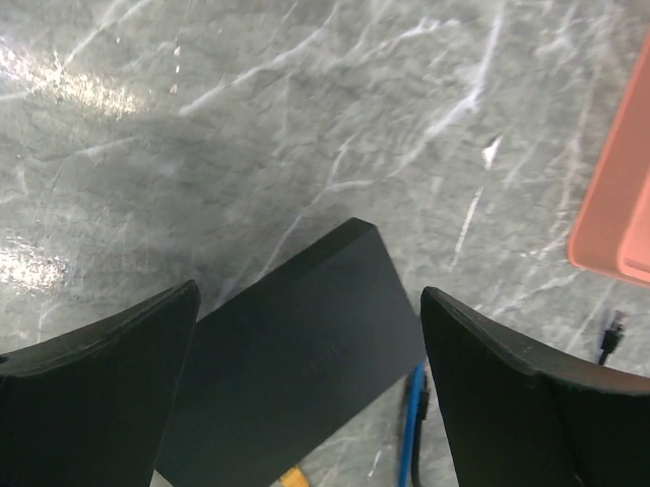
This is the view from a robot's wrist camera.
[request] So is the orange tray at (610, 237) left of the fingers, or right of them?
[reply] right
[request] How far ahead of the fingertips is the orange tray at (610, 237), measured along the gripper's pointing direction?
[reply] 11.7 cm
